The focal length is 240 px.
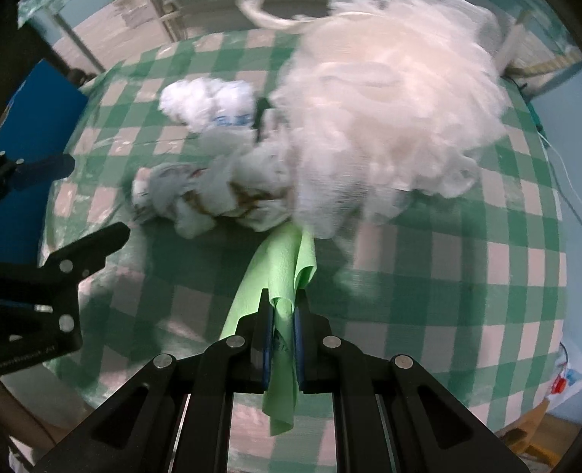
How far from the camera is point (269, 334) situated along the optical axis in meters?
0.082

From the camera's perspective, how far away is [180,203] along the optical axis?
0.367 ft

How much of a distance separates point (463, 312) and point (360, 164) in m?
0.133

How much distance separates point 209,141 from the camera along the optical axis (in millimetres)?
134

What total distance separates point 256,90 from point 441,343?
0.243 m

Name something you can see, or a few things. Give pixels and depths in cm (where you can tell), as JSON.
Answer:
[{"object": "light green cloth", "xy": [285, 258], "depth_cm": 11.4}, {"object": "blue box", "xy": [29, 117]}, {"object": "big fluffy white mesh pouf", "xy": [387, 117]}, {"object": "thin cable", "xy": [568, 177]}]

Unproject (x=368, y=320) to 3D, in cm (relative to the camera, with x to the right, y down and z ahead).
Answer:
(4.8, 5.1, 13.4)

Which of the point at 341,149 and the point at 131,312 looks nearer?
the point at 341,149

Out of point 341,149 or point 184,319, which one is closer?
point 341,149

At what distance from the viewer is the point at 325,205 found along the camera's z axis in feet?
0.321

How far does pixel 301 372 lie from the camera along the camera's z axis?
0.066 metres

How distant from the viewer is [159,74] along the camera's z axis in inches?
7.05

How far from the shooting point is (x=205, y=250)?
0.146 metres

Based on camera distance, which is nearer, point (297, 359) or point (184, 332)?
point (297, 359)

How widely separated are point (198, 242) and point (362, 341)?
123 millimetres

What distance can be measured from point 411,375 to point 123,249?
0.629 feet

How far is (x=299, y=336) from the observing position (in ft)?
0.264

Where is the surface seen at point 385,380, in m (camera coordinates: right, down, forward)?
(0.032, 0.047, 0.063)
